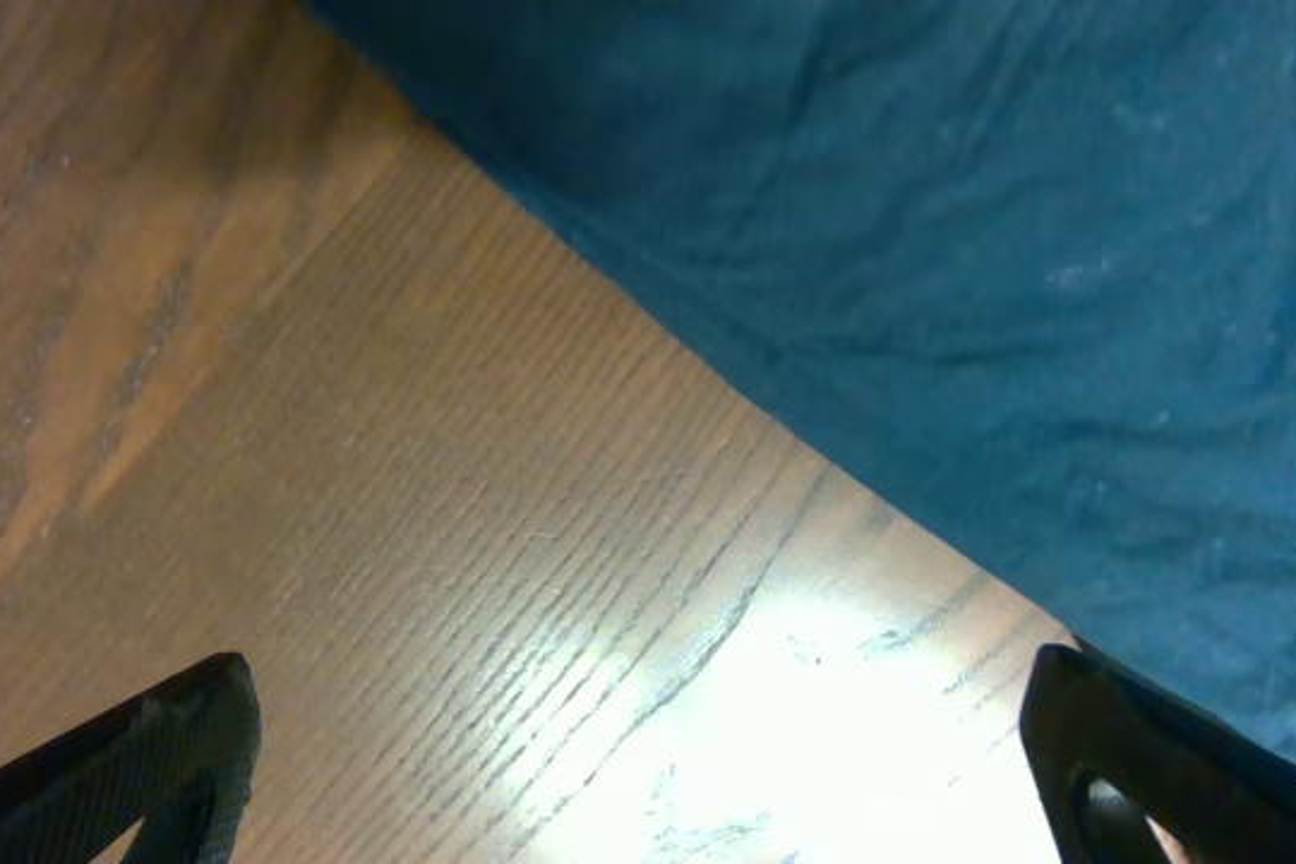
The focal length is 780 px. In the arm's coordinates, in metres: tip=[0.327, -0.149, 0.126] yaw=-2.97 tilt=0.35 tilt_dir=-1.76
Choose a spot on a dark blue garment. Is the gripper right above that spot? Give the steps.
Dark blue garment: pixel (1011, 226)
Where the gripper would land: (578, 500)
Gap right in the image ≈ 0.116 m
Gap up in the image ≈ 0.077 m
Image right, in the arm's axes = (cos(yaw), sin(yaw)) = (cos(-2.97), sin(-2.97)) = (-0.985, -0.171)
Image up, in the arm's axes = (-sin(yaw), cos(yaw)) = (0.171, -0.985)
Move = gap right × image right + gap up × image up = 0.116 × (-0.985, -0.171) + 0.077 × (0.171, -0.985) = (-0.101, -0.096) m
Goal = tip + move = (0.327, -0.149) + (-0.101, -0.096) = (0.226, -0.245) m
Length of the move = √((-0.101)² + (-0.096)²) = 0.139 m
Lined up (within 0.02 m)? 0.139 ≥ 0.02, so no
